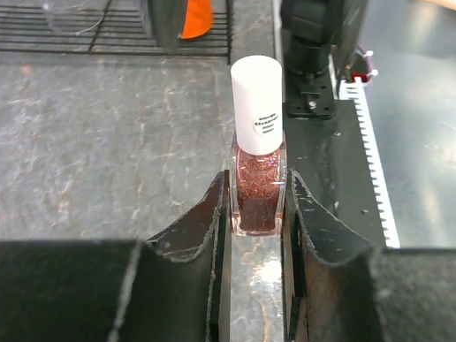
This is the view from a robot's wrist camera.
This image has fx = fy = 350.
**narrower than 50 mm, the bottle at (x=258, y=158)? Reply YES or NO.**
YES.

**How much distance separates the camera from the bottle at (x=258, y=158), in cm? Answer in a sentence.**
Looking through the camera, the bottle at (x=258, y=158) is about 12.1 cm away.

